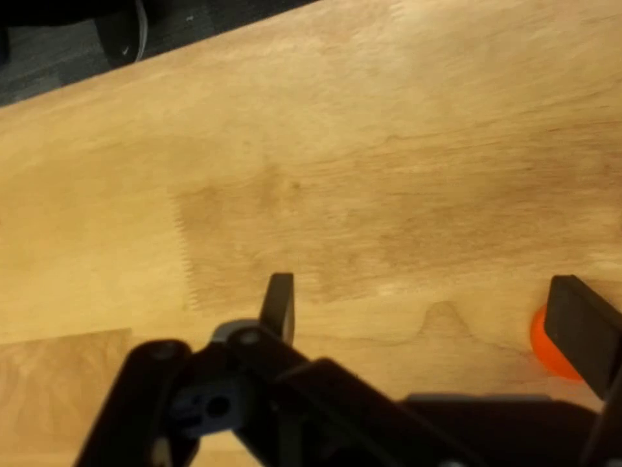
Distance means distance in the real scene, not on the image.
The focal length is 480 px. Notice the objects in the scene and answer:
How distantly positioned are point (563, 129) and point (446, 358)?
0.375 ft

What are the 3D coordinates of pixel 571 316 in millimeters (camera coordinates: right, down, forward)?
(79, 25, 141)

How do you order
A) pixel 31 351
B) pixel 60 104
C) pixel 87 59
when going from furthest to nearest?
pixel 87 59, pixel 31 351, pixel 60 104

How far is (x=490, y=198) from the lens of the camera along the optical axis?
0.209 meters

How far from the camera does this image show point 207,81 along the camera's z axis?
0.252 meters

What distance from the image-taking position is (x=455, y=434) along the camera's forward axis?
0.276 feet

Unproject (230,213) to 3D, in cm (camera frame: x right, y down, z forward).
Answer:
(-4.3, -1.1, 25.4)

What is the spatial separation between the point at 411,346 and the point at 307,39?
0.514 ft

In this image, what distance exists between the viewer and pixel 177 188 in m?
0.264

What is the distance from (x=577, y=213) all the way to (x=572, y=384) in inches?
2.96

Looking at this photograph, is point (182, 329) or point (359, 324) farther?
point (182, 329)

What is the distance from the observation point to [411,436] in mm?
74

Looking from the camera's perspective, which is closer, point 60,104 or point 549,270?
point 549,270

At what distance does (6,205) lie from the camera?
30.8 centimetres

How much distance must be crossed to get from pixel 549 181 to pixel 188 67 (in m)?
0.188

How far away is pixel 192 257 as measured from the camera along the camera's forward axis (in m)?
0.265

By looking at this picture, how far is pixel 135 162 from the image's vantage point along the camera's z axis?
0.893 ft

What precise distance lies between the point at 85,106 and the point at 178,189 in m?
0.077

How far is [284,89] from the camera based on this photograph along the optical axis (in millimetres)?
238

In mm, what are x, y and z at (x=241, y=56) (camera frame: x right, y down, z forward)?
(-35, -90, 244)

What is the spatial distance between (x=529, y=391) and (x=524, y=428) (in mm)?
142

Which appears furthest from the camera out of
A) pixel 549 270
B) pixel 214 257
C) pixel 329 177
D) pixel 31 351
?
pixel 31 351
